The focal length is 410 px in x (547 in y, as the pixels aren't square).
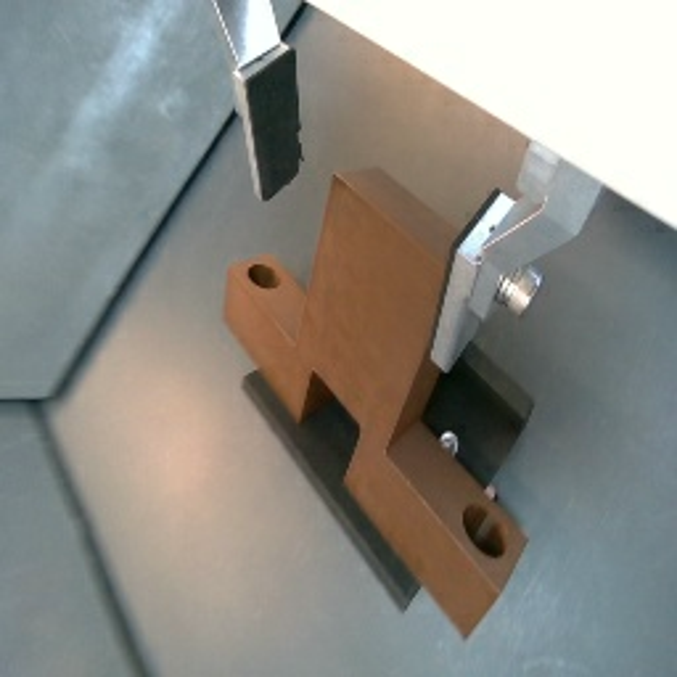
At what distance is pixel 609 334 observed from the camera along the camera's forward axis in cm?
20.4

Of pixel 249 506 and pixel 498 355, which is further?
pixel 249 506

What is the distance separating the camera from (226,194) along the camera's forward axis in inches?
12.26

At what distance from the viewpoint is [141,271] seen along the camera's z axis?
1.070ft

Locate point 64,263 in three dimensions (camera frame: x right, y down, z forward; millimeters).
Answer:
(-201, -42, 309)

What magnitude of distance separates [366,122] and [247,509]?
0.20 metres

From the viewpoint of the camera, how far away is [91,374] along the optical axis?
0.32 meters

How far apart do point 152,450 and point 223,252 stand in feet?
0.38

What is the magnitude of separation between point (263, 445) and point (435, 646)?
12.6 centimetres

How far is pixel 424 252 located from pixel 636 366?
5.09 inches

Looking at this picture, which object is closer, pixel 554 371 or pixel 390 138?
pixel 554 371

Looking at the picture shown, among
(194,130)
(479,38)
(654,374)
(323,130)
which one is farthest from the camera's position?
(194,130)

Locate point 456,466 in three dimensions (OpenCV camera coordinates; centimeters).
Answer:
(5.7, 4.4, 18.9)

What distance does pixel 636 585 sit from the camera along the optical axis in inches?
7.08

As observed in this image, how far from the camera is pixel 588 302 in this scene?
210 millimetres

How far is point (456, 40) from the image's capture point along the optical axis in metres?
0.07

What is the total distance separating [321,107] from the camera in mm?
297

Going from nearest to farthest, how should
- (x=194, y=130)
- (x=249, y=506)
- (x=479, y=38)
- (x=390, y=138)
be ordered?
(x=479, y=38)
(x=249, y=506)
(x=390, y=138)
(x=194, y=130)

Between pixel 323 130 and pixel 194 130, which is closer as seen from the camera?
pixel 323 130

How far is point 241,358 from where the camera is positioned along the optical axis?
27.6 centimetres

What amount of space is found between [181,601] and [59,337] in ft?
0.59

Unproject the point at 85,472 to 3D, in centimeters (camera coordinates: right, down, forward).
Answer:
(-18.1, 7.5, 30.3)

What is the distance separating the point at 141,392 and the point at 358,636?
196 millimetres
